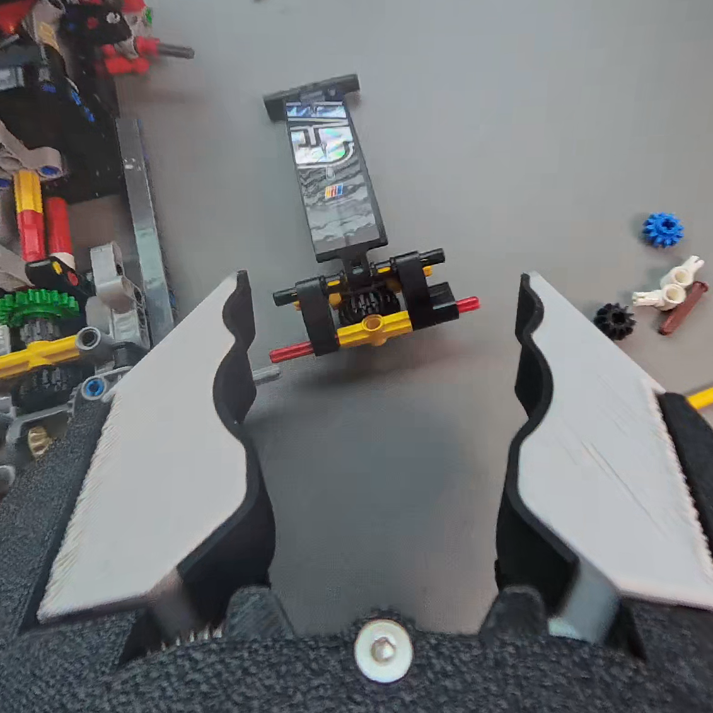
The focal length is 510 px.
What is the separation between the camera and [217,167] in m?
0.205

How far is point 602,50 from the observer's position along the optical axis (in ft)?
0.676

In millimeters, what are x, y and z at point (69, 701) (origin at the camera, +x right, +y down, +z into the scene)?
(-28, 34, 56)

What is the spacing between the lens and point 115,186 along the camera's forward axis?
20.0cm

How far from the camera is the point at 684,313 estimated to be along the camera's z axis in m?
0.170

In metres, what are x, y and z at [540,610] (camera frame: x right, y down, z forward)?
(0.022, 0.029, 0.059)

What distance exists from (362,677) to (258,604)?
1.5cm

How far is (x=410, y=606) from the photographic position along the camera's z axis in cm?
15.9

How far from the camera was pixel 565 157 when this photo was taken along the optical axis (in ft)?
0.637

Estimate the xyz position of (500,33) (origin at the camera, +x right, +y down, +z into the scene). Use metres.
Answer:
(0.065, -0.145, 0.212)

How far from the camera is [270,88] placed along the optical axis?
0.700ft

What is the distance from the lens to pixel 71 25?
0.192m

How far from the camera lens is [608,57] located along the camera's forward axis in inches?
8.06
